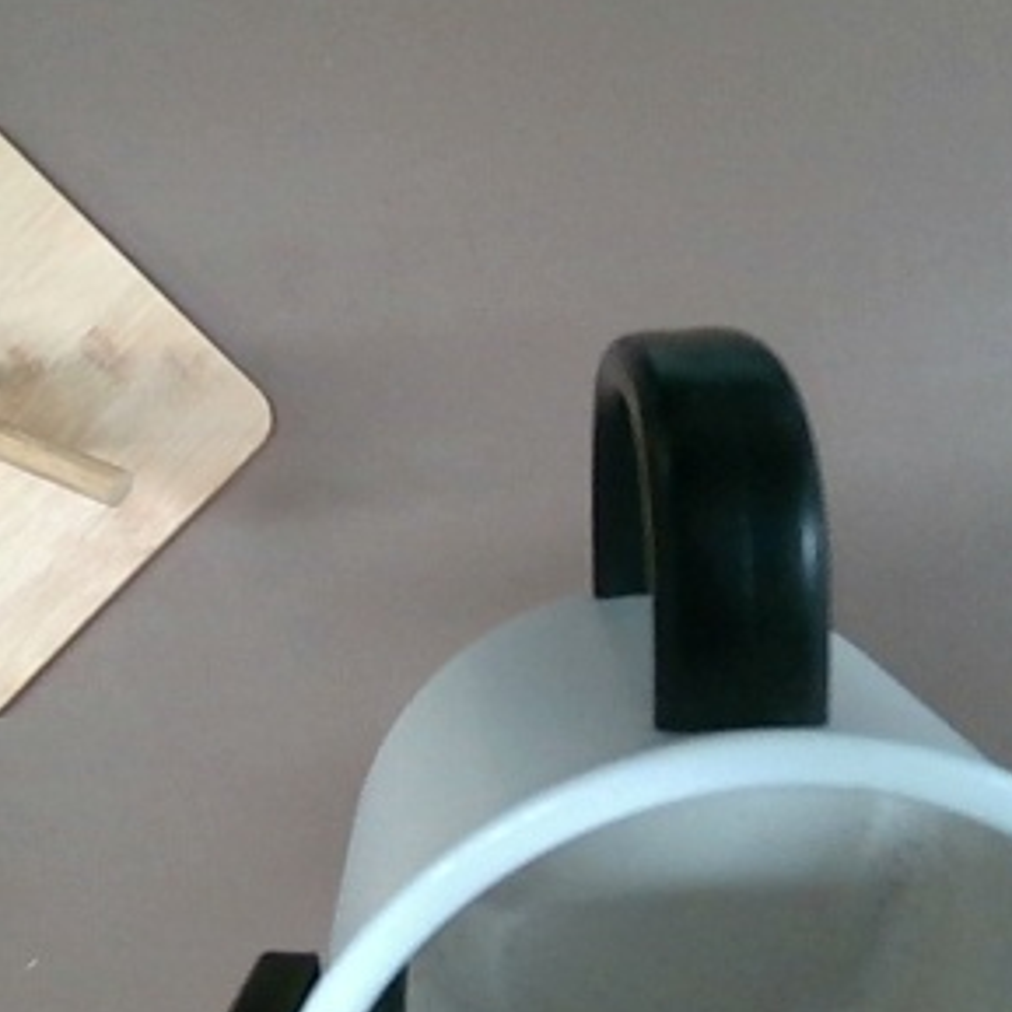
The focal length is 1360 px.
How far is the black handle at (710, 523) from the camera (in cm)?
12.9
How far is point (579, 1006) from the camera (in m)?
0.20
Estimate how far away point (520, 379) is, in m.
0.50
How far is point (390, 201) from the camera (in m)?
0.49
